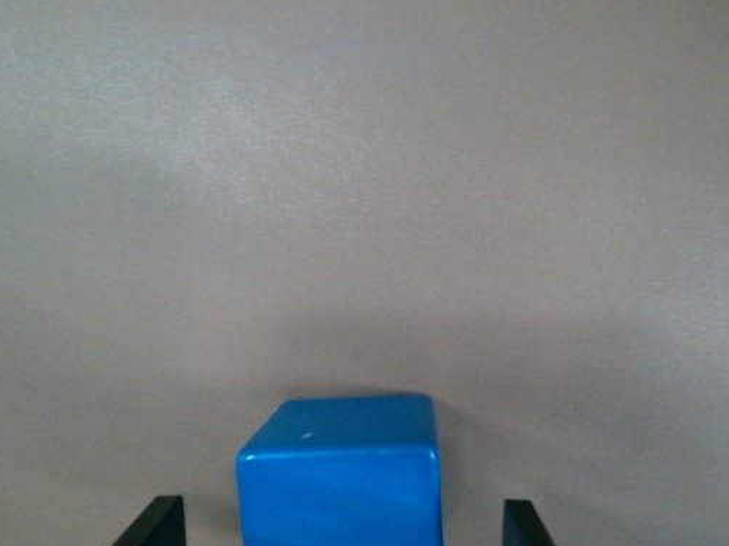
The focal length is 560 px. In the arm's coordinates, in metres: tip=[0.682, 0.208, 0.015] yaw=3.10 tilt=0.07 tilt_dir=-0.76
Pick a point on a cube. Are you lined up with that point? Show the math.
Cube: pixel (340, 536)
Where the gripper would land: (350, 514)
Gap right in the picture ≈ 0.002 m
Gap up in the picture ≈ 0.011 m, ignoring height (the point only appears below the landing spot because of the viewpoint)
Picture right, in the arm's axes = (cos(yaw), sin(yaw)) = (cos(3.10), sin(3.10)) = (-0.999, 0.042)
Picture up, in the arm's axes = (-sin(yaw), cos(yaw)) = (-0.042, -0.999)
Move = gap right × picture right + gap up × picture up = 0.002 × (-0.999, 0.042) + 0.011 × (-0.042, -0.999) = (-0.002, -0.011) m
New position = tip + move = (0.682, 0.208) + (-0.002, -0.011) = (0.680, 0.197) m
Length of the move = √((-0.002)² + (-0.011)²) = 0.011 m
Lined up (within 0.02 m)? 0.011 < 0.02, so yes
